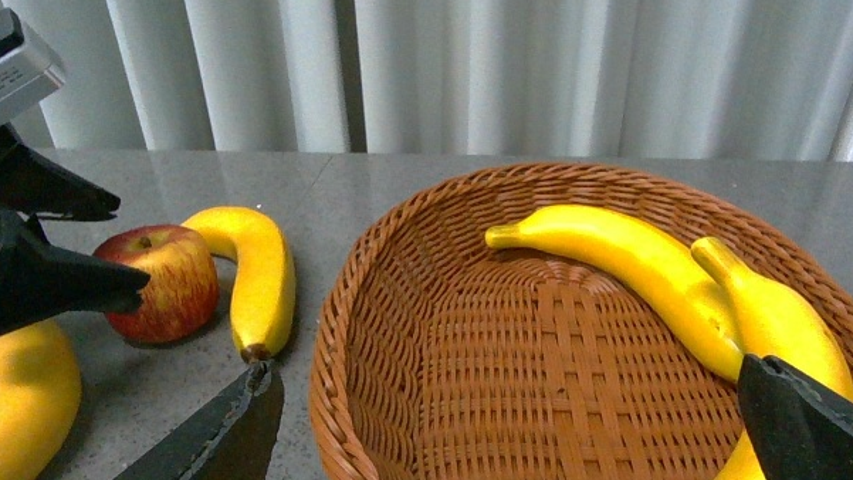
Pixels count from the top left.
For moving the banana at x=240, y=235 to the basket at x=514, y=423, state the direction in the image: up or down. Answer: down
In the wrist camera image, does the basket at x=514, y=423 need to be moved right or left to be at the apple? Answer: left
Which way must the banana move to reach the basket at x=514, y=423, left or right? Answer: right
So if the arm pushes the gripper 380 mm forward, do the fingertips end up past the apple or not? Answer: yes
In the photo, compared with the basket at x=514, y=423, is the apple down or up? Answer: up
